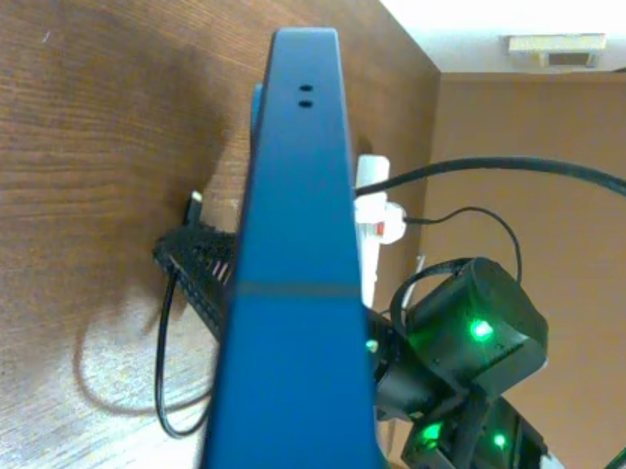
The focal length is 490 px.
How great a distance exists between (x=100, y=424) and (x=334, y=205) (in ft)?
0.896

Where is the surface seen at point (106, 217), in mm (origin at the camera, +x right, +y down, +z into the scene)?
(-116, -9, 272)

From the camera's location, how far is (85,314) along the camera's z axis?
0.269m

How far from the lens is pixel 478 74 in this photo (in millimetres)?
931

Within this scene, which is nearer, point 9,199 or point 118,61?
point 9,199

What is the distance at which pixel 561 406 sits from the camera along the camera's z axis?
0.865 meters

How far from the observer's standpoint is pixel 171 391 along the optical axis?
1.137 ft

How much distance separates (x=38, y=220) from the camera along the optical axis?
0.236m

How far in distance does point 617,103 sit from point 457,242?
0.361 meters

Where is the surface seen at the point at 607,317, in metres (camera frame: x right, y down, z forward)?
(0.503, 0.142, 0.837)

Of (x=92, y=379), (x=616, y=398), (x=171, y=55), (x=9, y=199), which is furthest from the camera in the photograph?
(x=616, y=398)

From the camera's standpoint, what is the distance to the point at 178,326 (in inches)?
13.49

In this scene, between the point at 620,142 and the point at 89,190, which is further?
the point at 620,142

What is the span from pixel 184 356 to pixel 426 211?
71.5cm

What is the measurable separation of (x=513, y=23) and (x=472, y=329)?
0.512 m

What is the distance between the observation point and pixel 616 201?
0.835 m

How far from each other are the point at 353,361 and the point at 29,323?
23.0 cm

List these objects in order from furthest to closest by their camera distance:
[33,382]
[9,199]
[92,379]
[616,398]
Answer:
[616,398], [92,379], [33,382], [9,199]

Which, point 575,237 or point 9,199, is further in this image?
point 575,237

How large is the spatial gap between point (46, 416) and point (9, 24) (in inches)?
7.60

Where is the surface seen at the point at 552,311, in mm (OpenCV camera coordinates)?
(425, 137, 871)

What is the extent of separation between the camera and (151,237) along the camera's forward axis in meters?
0.308

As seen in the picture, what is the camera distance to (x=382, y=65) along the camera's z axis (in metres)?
0.647
